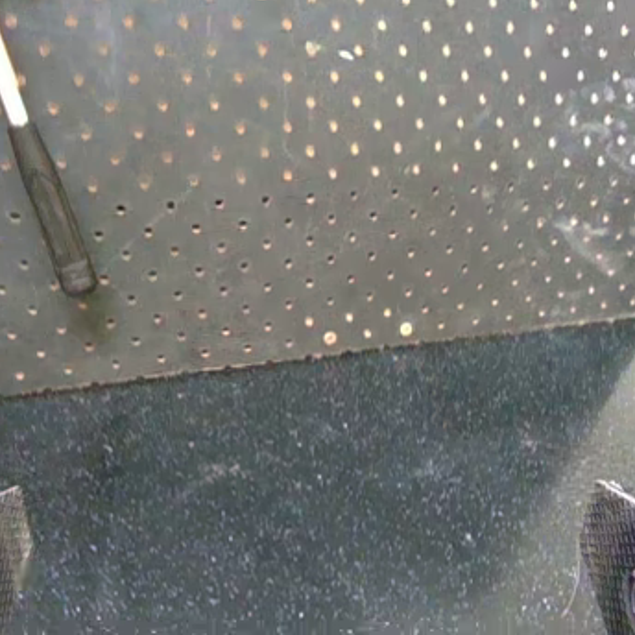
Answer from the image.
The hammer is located 0.25 meters from the end effector's fingertips.
